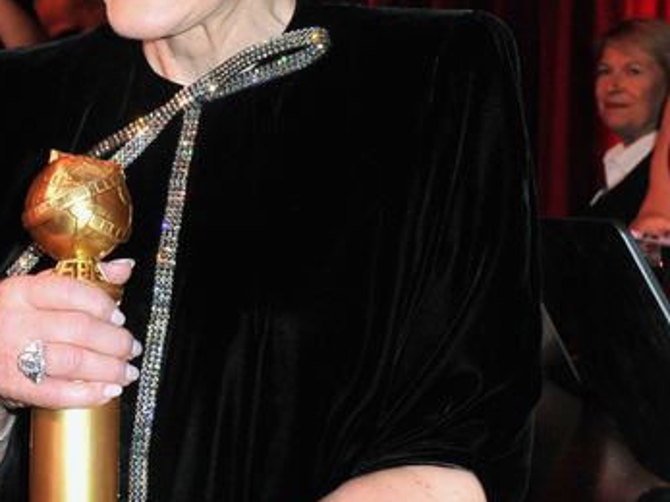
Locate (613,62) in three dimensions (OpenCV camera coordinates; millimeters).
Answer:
(779, -531, 4714)

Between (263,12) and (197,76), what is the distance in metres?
0.08

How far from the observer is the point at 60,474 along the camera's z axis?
0.97 m

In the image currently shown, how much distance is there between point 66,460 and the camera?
970mm

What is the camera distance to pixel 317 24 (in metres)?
1.31

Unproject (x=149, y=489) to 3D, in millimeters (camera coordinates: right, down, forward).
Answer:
(-135, 174, 1209)

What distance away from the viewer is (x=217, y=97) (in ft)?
4.24

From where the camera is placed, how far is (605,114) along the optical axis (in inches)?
185

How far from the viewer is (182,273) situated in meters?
1.24

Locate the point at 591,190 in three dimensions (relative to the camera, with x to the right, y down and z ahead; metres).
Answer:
(1.03, -0.25, 6.80)

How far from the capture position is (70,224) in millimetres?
986

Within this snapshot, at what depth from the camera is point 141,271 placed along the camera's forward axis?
1250 mm

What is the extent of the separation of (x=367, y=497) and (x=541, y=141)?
19.2 feet

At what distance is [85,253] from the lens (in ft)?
3.30

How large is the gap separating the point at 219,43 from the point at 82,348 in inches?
15.5
